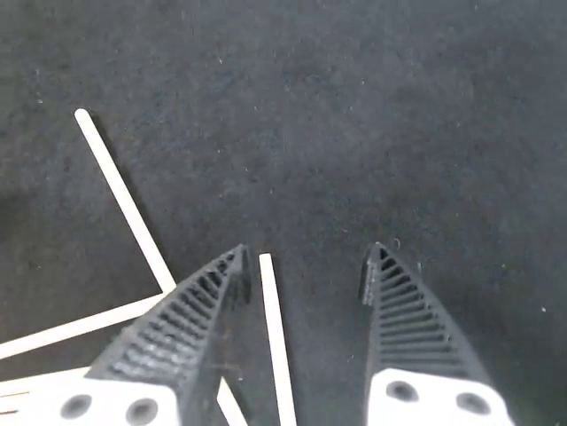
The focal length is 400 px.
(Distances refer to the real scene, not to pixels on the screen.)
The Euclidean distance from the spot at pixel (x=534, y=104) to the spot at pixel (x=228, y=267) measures 14 centimeters.
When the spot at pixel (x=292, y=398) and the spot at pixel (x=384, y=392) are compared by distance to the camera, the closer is the spot at pixel (x=384, y=392).
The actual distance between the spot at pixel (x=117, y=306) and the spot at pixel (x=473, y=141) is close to 16 centimeters.
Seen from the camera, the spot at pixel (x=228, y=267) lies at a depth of 12 centimeters.
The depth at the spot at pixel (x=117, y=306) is 17 centimeters.
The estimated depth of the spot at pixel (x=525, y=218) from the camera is 15 centimeters.
